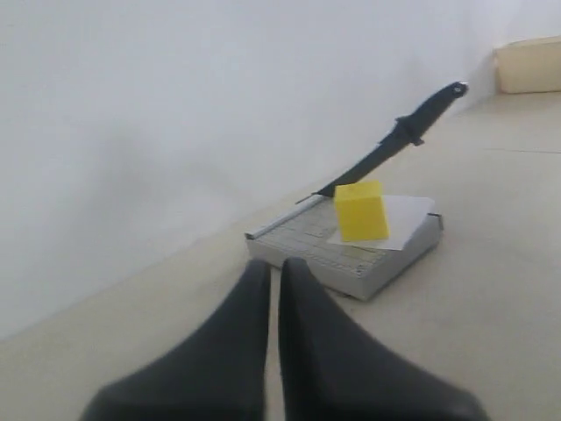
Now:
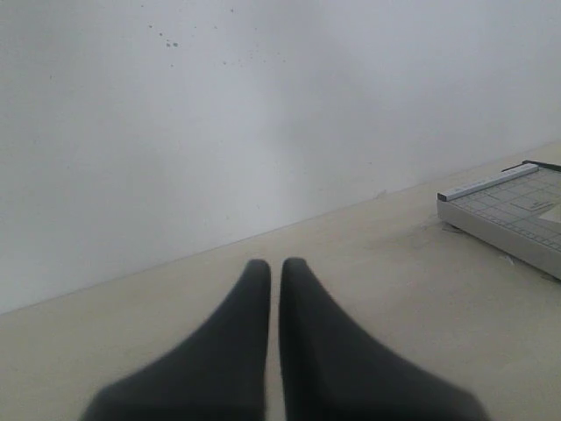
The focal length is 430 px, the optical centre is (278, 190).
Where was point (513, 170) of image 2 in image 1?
[304, 202]
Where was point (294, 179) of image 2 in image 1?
[99, 243]
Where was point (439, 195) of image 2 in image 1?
[246, 234]
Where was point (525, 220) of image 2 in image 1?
[316, 246]
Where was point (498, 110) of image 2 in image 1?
[286, 150]
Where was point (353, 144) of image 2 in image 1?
[159, 197]
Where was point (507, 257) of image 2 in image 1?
hidden
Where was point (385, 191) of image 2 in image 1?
[199, 238]
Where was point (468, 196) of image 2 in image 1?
[270, 232]
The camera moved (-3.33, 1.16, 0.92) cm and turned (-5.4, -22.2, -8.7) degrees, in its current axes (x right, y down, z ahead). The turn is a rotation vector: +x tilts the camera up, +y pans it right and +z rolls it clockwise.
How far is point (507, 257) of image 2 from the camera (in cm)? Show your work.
Same point in image 1: hidden, so can't triangulate
Depth: about 51.4 cm
